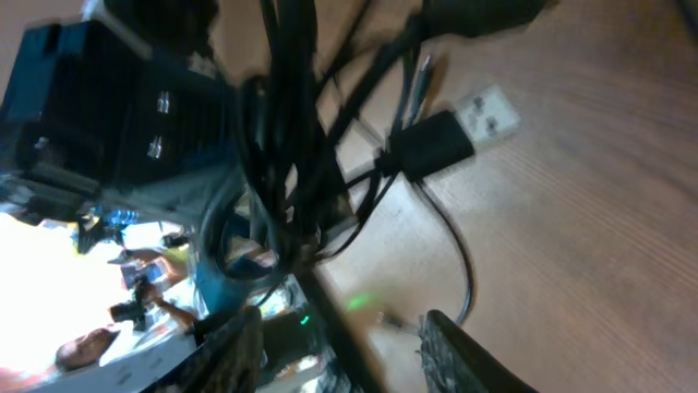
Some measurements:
The spot at pixel column 130, row 193 — depth? Reply in plain English. Estimated at 5.6 inches.
the depth at the spot at pixel column 483, row 354? Reply in plain English. Somewhere near 2.7 inches.
Camera distance of the spot at pixel column 524, row 222? Reply in plain English. It's about 7.8 inches away.
Camera-to-spot at pixel column 611, row 265 range? Reply in plain English. Around 6.4 inches.
Which one is less deep in the scene, the spot at pixel column 478, row 318 or the spot at pixel column 520, row 36? Reply in plain English. The spot at pixel column 520, row 36 is in front.
Give me the direct distance from the spot at pixel column 524, row 222 to the spot at pixel column 478, row 318. Reply in plain English. Roughly 3.2 inches in a straight line.
